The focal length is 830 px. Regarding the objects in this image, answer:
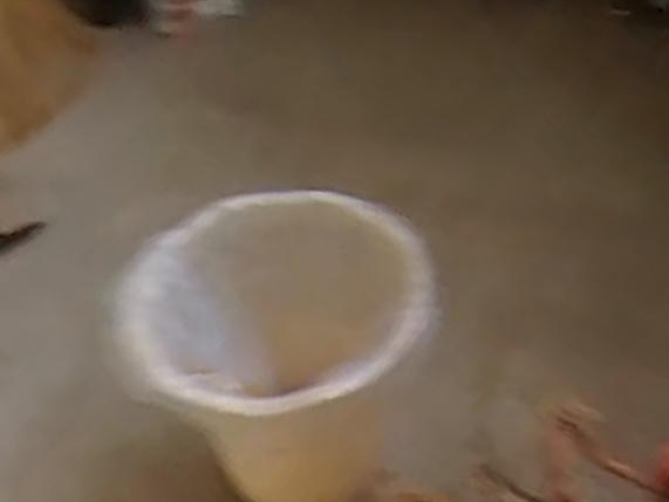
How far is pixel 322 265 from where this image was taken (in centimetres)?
87.9

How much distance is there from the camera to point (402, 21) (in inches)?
61.31

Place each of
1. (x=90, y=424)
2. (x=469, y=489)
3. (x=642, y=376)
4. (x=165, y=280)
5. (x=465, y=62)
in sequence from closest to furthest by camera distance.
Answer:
1. (x=165, y=280)
2. (x=469, y=489)
3. (x=90, y=424)
4. (x=642, y=376)
5. (x=465, y=62)

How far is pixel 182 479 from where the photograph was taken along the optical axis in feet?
3.052

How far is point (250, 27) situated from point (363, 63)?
24.4 centimetres

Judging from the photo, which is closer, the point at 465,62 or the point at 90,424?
the point at 90,424

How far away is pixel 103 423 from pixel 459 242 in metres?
0.845

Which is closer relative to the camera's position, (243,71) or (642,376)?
(642,376)

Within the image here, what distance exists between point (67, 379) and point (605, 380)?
0.768 meters

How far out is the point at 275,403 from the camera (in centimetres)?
69.9

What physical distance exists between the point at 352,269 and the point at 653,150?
684mm

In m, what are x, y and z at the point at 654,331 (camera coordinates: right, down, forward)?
(0.442, 0.112, 1.159)

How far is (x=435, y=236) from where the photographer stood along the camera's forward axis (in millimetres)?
1701

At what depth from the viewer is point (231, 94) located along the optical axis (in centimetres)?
180.8

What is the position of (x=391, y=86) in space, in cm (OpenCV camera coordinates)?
(11.8, -33.8, 170.0)

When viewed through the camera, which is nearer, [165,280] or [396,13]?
[165,280]

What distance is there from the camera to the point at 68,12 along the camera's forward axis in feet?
5.246

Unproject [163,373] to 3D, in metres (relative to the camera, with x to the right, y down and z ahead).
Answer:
(-0.156, 0.112, 0.759)

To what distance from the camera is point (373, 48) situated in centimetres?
164.9

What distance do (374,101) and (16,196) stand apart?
0.798m

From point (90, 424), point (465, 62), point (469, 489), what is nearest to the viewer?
point (469, 489)

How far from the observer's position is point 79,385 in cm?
105.0

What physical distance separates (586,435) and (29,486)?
2.215 feet
